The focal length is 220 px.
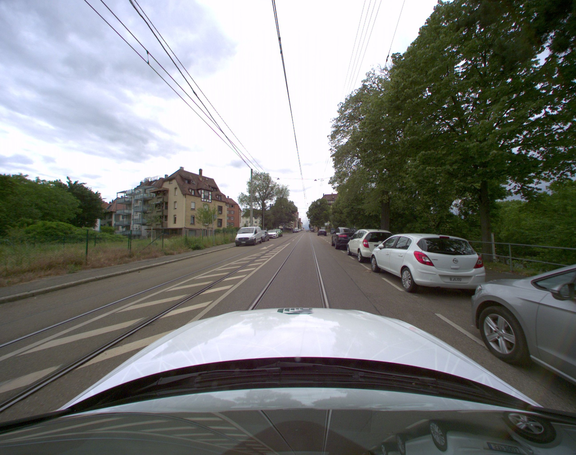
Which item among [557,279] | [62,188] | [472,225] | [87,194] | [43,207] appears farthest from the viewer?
[87,194]

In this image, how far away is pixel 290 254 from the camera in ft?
39.9

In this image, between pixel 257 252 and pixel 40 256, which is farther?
pixel 257 252

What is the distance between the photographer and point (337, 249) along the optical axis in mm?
16012

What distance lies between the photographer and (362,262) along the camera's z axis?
33.2 feet

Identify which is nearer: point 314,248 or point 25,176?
point 314,248

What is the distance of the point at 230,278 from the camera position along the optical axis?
678 centimetres

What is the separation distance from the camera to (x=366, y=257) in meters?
10.2

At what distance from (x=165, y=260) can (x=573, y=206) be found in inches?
1004

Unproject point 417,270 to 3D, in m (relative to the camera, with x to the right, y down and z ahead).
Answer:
(2.98, 1.04, 5.11)

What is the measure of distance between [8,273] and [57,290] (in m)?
2.22

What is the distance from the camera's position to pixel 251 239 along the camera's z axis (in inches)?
804

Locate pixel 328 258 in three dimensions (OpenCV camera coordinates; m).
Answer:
(1.89, 1.61, 11.07)

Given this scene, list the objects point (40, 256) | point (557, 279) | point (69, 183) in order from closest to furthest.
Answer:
point (557, 279), point (40, 256), point (69, 183)

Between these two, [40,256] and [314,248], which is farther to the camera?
[314,248]

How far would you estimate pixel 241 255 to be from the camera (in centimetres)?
1244

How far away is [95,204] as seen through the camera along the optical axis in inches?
2244

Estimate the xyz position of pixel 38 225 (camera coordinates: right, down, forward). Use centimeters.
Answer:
(-3263, -10, 2773)

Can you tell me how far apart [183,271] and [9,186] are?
50858 mm

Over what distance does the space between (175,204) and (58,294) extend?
46558 millimetres

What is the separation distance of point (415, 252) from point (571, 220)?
65.6 ft

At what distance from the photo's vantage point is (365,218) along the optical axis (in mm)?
26619

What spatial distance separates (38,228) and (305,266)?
37364 millimetres
